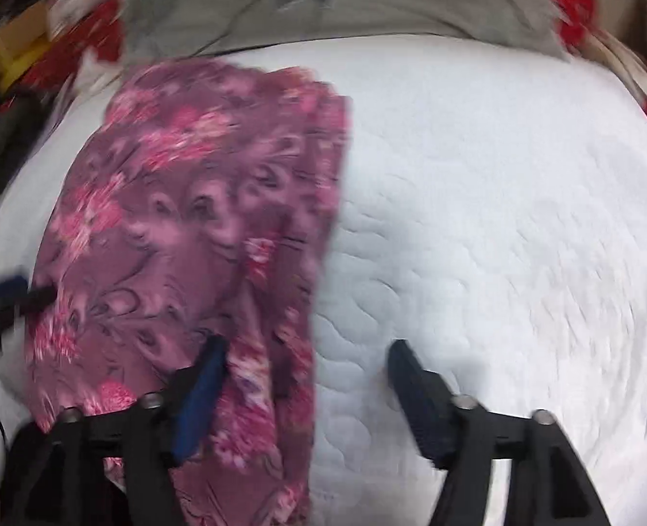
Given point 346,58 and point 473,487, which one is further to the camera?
point 346,58

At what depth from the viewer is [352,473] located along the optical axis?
11.1cm

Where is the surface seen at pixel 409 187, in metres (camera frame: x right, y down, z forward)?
(0.052, -0.045, 0.168)

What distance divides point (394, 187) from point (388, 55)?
0.183 m

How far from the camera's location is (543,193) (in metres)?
0.147

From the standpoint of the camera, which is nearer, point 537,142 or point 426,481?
point 426,481

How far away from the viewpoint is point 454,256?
0.475ft

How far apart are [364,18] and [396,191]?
247mm

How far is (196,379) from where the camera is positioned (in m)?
0.081

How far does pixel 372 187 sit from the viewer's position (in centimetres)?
17.3

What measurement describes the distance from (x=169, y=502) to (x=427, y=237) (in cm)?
15.5

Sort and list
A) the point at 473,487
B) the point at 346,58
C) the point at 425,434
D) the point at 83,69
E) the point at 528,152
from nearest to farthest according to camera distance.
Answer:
the point at 473,487, the point at 425,434, the point at 528,152, the point at 346,58, the point at 83,69

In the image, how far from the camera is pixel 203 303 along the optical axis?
0.129 meters

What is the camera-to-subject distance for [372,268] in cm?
15.2

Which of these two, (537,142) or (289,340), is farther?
(537,142)

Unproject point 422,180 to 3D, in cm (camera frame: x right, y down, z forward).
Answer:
(6.0, -4.9, 16.9)

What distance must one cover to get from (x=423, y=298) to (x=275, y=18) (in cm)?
35.1

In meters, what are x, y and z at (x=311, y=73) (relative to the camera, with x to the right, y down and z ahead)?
(-0.009, -0.183, 0.246)

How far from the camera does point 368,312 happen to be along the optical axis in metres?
0.145

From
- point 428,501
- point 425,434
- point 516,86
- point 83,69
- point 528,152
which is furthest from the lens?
point 83,69

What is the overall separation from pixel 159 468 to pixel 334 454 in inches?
3.63

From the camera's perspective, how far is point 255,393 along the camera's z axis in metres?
0.110

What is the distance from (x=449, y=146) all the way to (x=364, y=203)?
7.7cm
